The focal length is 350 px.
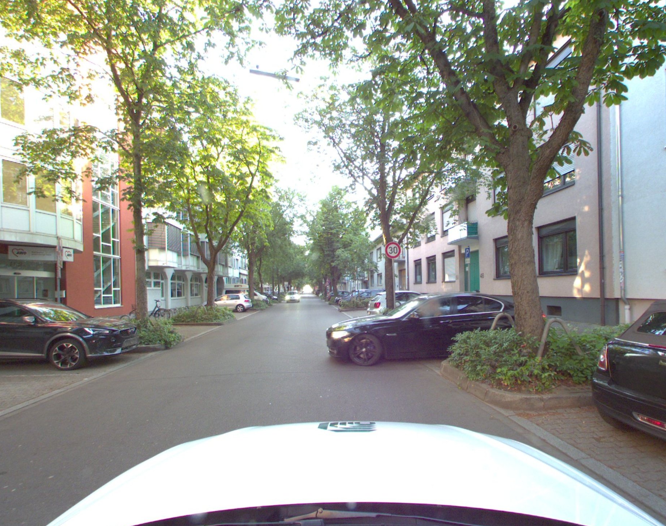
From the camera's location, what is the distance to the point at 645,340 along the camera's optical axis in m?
3.12

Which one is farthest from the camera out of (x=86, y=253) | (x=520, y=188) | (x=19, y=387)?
(x=86, y=253)

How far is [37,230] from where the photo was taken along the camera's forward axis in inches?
524

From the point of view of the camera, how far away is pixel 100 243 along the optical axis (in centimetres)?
1952

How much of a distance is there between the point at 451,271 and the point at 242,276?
140ft

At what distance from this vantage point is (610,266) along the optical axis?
1025cm

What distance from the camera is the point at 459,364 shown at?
231 inches

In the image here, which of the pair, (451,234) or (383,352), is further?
(451,234)

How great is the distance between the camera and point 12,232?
12.6m

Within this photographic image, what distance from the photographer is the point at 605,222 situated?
10.5 m

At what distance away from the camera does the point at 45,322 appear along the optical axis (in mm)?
7713

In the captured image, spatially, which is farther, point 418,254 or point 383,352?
point 418,254

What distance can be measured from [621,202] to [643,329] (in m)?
8.60

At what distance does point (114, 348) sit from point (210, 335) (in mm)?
5343

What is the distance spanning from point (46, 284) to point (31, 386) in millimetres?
12690

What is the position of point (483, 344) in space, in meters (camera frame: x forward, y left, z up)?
(5.55, -2.45, -1.30)

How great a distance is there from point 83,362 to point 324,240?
1247 inches

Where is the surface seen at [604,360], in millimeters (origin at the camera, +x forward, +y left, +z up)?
(3493, -2812, -997)

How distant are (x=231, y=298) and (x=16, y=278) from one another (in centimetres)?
1389

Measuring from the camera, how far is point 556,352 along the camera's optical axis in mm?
4791

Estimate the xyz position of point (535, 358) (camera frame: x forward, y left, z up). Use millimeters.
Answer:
(4547, -2719, -1261)

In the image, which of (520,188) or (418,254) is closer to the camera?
(520,188)

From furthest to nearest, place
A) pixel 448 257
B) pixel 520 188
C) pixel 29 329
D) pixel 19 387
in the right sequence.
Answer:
pixel 448 257
pixel 29 329
pixel 19 387
pixel 520 188
